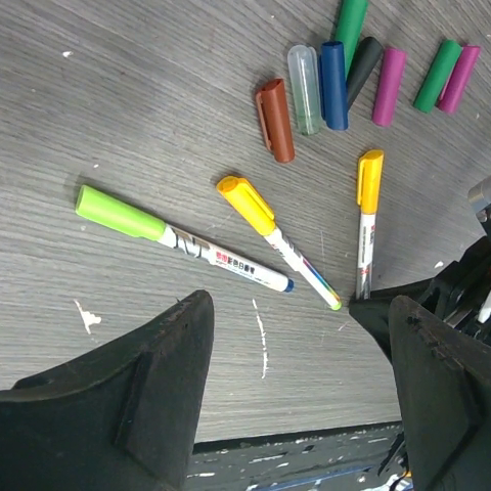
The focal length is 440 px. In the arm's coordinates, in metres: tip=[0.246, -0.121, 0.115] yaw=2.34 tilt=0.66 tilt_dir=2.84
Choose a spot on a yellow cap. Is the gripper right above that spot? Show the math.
Yellow cap: at (235, 189)
Spot straight below the gripper: (186, 192)
Offset right in the picture ~ 0.021 m
Offset up in the picture ~ 0.000 m
Picture right, in the arm's axes = (cos(yaw), sin(yaw)) = (cos(2.34), sin(2.34)) = (-0.696, 0.718)
Picture up, in the arm's axes = (-sin(yaw), cos(yaw)) = (-0.718, -0.696)
Move = offset right * picture right + offset up * picture up = 0.021 * (-0.696, 0.718) + 0.000 * (-0.718, -0.696) = (-0.015, 0.015) m
Goal = tip + move = (0.246, -0.121) + (-0.015, 0.015) = (0.231, -0.106) m
Length of the move = sqrt((-0.015)**2 + 0.015**2) = 0.021 m
Lined up (within 0.02 m)? 0.021 >= 0.02, so no
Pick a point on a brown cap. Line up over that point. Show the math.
Brown cap: at (272, 104)
Spot straight below the gripper: (186, 192)
Offset right in the picture ~ 0.043 m
Offset up in the picture ~ 0.039 m
Picture right, in the arm's axes = (cos(yaw), sin(yaw)) = (cos(2.34), sin(2.34)) = (-0.696, 0.718)
Picture up, in the arm's axes = (-sin(yaw), cos(yaw)) = (-0.718, -0.696)
Move = offset right * picture right + offset up * picture up = 0.043 * (-0.696, 0.718) + 0.039 * (-0.718, -0.696) = (-0.058, 0.004) m
Goal = tip + move = (0.246, -0.121) + (-0.058, 0.004) = (0.188, -0.117) m
Length of the move = sqrt((-0.058)**2 + 0.004**2) = 0.058 m
Already lined up (within 0.02 m)? 0.058 >= 0.02, so no
